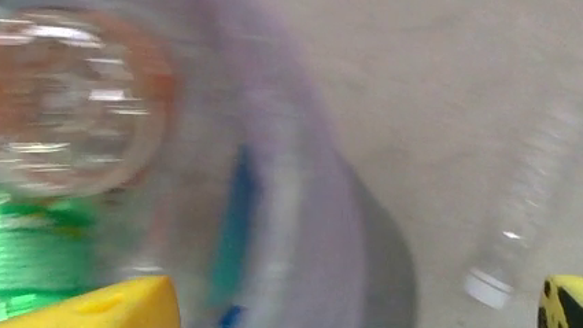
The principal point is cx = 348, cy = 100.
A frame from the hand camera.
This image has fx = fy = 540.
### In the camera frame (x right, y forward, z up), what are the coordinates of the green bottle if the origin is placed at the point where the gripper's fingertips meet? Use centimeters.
(-11.7, 8.6, -1.7)

